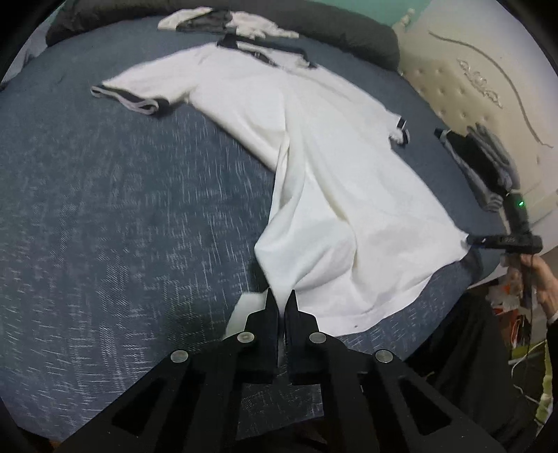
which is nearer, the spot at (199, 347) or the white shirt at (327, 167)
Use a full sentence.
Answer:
Between the spot at (199, 347) and the white shirt at (327, 167), the one that comes first in depth is the spot at (199, 347).
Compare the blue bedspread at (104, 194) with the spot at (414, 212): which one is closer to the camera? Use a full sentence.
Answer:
Between the blue bedspread at (104, 194) and the spot at (414, 212), the one closer to the camera is the blue bedspread at (104, 194).
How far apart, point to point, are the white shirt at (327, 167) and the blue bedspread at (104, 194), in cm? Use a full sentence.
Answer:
Going straight from the white shirt at (327, 167) to the blue bedspread at (104, 194) covers 24.7 cm.
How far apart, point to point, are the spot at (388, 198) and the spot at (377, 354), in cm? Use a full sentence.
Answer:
Measured in 3D, the distance from the spot at (388, 198) to the spot at (377, 354) is 24.4 cm.
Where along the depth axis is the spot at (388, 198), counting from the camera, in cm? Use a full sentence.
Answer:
From where the picture was taken, the spot at (388, 198) is about 26.0 cm away.
